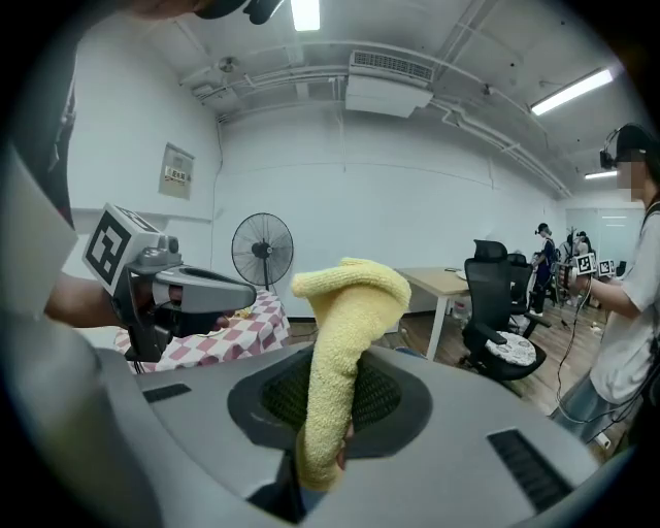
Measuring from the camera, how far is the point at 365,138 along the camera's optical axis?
67.62 inches

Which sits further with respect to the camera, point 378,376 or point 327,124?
point 327,124

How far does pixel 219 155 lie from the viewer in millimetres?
1671

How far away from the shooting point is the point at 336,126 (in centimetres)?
167.1

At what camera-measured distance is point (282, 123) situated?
5.357ft

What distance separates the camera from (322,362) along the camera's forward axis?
8.0 cm

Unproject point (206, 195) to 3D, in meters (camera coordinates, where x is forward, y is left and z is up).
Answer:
(1.591, 1.618, 0.885)

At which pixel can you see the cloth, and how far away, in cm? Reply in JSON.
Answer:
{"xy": [345, 330], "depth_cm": 8.4}

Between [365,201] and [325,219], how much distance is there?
0.555m

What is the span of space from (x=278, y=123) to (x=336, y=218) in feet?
5.179

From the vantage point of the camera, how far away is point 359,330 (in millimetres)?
86

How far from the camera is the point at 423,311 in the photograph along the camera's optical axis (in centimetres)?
218.2

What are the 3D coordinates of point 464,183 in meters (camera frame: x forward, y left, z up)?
(1.858, -2.081, 1.281)

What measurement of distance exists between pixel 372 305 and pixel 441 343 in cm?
212.9

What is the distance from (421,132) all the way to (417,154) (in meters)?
0.416

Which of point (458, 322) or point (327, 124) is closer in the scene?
point (327, 124)

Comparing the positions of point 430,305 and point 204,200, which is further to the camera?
point 430,305

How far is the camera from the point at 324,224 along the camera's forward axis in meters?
1.886
